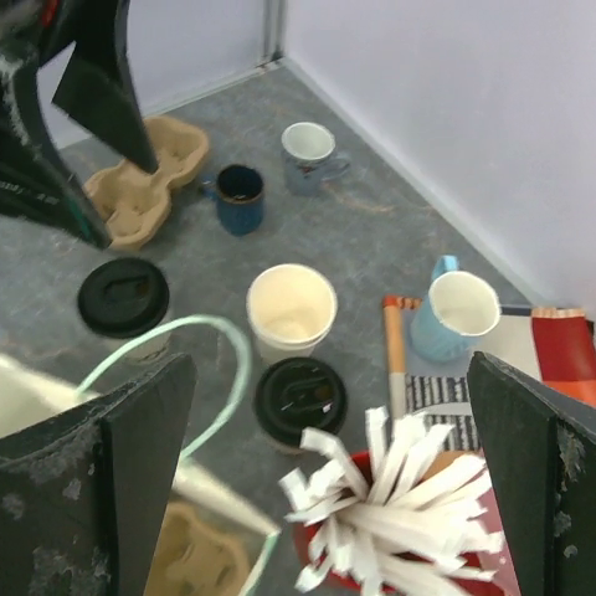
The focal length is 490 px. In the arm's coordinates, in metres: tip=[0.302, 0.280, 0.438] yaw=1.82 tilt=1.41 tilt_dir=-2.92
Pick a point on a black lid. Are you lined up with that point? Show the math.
Black lid: at (123, 297)
Spot straight below the gripper: (265, 524)
Error right in the image ≈ -0.155 m
Error up in the image ≈ 0.185 m
Image right, in the arm's axes = (cos(yaw), sin(yaw)) = (cos(1.82), sin(1.82)) = (-0.247, 0.969)
Image up, in the arm's axes = (-sin(yaw), cos(yaw)) = (-0.969, -0.247)
Move = error right × image right + error up × image up = -0.155 × (-0.247, 0.969) + 0.185 × (-0.969, -0.247) = (-0.141, -0.196) m
Goal = tip + move = (0.302, 0.280) + (-0.141, -0.196) = (0.161, 0.084) m
Distance to move = √((-0.141)² + (-0.196)²) = 0.241 m
Lined up (within 0.02 m)? 0.241 ≥ 0.02, so no
